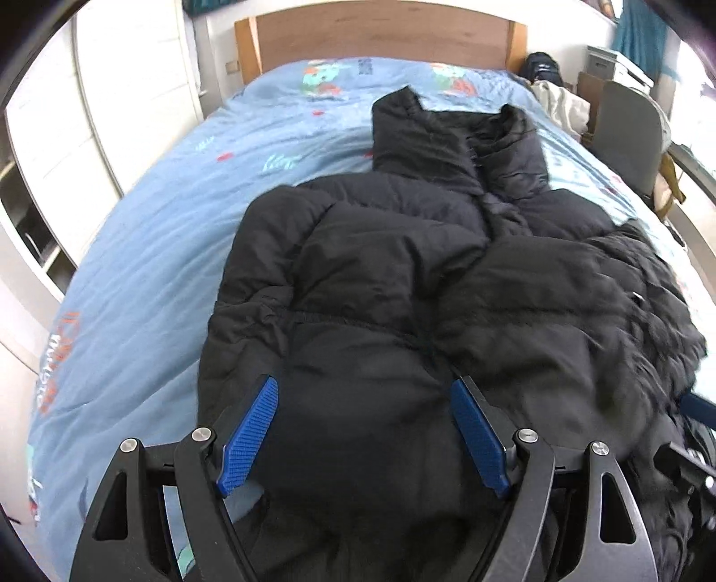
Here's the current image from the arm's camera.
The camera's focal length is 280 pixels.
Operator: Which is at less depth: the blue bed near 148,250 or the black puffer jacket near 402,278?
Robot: The black puffer jacket.
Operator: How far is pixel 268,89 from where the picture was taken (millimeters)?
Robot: 855 millimeters.
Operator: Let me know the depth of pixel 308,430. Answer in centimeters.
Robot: 11.7 centimeters.
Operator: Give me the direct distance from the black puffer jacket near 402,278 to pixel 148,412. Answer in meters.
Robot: 0.259 meters.
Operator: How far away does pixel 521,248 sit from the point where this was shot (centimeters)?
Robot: 15.3 centimeters.
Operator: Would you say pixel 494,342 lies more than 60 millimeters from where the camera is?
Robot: Yep.
